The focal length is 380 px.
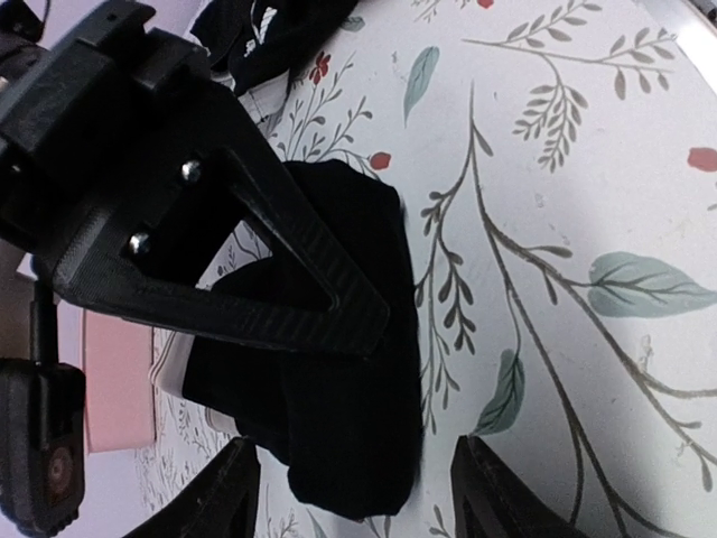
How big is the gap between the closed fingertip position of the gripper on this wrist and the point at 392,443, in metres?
0.014

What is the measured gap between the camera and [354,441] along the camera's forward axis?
100 mm

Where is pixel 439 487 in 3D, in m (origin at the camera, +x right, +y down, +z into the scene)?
(0.025, 0.067, 0.100)

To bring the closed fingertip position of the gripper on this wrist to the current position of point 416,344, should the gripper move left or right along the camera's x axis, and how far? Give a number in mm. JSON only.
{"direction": "right", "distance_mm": 18}

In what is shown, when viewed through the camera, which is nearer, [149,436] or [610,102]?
[610,102]

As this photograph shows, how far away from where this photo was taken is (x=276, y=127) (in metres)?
0.201

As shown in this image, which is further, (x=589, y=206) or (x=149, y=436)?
(x=149, y=436)

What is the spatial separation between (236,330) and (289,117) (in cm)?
14.0

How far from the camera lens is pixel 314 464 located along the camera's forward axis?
10.5 cm

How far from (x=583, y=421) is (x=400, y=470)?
5.5 centimetres

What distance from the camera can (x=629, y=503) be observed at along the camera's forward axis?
0.196ft

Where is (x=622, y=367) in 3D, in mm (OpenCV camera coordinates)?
(59, 23, 69)

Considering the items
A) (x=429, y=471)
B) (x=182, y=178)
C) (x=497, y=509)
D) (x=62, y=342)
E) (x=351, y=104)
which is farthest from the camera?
(x=62, y=342)

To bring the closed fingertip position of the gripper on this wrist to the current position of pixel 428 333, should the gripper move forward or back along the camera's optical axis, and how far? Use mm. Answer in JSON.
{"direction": "forward", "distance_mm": 18}

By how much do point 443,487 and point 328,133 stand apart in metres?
0.144

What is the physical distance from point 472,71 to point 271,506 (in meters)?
0.212

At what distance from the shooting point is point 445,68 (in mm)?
115

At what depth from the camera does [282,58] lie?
0.175 metres

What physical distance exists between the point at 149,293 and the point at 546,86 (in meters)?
0.113

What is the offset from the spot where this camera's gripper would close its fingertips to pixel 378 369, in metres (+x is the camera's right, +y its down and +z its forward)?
(0.006, -0.022, 0.010)

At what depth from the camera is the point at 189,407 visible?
10.63 inches

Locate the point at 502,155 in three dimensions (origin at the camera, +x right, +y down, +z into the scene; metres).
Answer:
(0.041, -0.030, 0.098)

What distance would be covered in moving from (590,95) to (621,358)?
64mm

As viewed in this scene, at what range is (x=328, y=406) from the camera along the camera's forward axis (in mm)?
104

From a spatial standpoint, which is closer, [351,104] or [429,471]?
[429,471]

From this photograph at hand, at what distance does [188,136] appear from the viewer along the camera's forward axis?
85mm

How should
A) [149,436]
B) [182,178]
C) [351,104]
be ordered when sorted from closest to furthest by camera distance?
1. [182,178]
2. [351,104]
3. [149,436]
